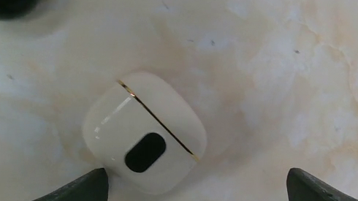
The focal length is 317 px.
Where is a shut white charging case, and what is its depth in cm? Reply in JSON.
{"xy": [144, 132], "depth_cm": 13.5}
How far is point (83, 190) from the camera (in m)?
0.118
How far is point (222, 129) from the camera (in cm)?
17.5
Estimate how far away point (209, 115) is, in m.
0.169
